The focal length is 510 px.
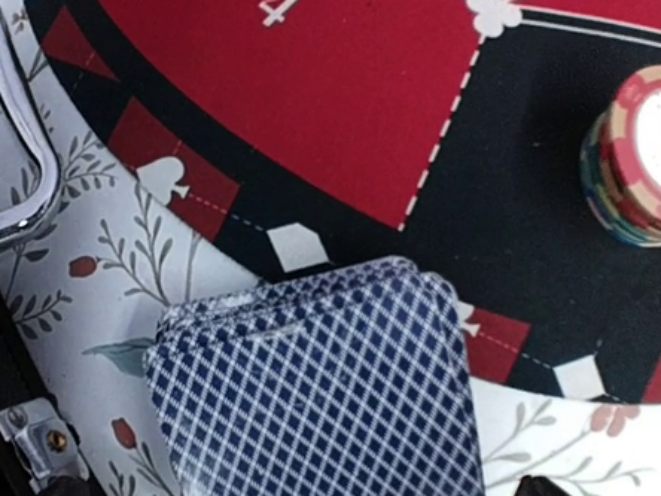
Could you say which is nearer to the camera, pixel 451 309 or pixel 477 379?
pixel 451 309

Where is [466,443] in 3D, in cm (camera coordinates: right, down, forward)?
(2.7, 3.8, 9.2)

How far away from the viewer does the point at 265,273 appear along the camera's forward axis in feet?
0.42

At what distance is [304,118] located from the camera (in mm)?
131

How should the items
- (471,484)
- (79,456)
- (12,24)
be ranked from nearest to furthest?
(471,484) → (79,456) → (12,24)

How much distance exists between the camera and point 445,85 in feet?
0.43

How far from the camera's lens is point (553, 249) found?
0.412 feet

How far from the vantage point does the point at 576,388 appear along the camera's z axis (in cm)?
12.3

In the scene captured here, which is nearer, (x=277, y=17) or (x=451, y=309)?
(x=451, y=309)

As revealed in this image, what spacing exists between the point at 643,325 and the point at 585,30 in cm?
8.7

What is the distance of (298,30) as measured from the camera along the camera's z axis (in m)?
0.13

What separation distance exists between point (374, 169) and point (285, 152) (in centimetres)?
2.4

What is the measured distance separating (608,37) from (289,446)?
5.56 inches

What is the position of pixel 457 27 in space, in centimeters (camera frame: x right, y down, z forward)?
(3.6, -6.2, 13.1)

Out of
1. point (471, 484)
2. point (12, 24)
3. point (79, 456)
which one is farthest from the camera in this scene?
point (12, 24)

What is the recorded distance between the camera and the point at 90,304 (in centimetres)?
13.2

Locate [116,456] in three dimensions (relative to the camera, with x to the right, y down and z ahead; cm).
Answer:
(-6.1, 6.0, 12.9)

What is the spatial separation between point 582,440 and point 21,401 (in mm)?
154

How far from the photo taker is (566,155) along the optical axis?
5.01 inches

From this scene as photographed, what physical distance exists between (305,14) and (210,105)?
37 mm

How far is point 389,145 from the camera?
0.425 feet

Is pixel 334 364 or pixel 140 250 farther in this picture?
pixel 140 250

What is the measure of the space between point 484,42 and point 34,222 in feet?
0.43
